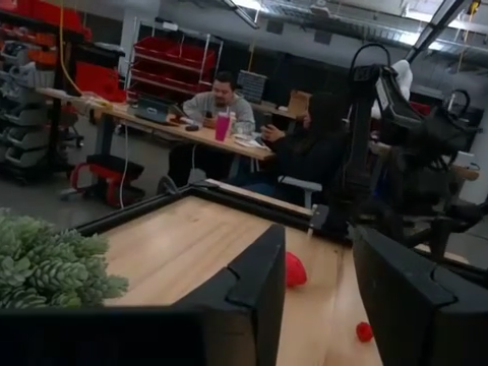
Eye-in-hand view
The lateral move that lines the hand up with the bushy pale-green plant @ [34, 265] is 19.0 centimeters to the left.
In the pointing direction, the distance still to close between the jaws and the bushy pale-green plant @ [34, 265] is 9.9 centimeters.
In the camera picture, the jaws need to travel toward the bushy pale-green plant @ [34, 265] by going down.
